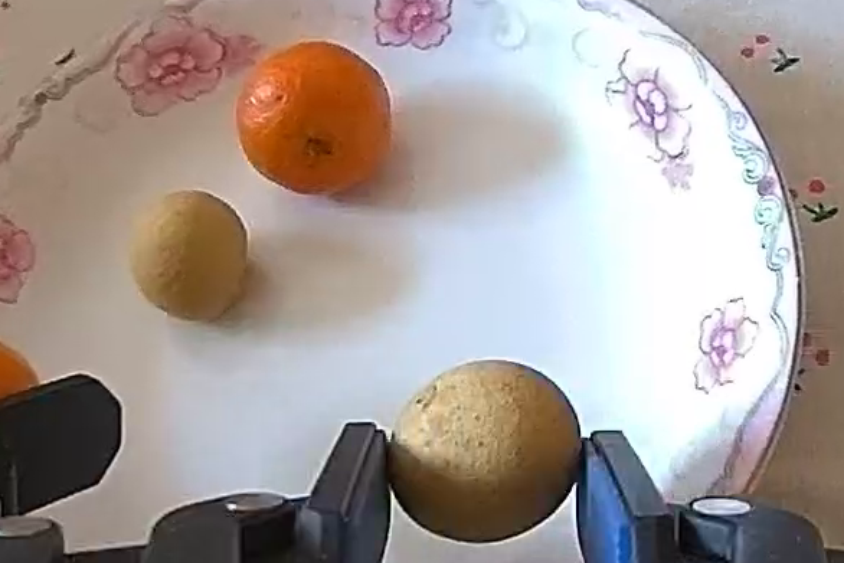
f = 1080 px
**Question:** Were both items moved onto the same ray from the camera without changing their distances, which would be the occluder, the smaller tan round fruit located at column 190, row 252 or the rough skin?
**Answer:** The rough skin

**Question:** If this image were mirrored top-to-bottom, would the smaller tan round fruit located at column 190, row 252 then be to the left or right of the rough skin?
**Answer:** Left

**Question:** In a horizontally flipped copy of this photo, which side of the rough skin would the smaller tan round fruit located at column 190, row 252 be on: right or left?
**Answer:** Right

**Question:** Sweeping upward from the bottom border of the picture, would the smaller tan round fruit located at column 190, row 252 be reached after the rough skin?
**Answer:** Yes

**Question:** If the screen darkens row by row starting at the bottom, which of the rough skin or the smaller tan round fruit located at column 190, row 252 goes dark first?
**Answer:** The rough skin

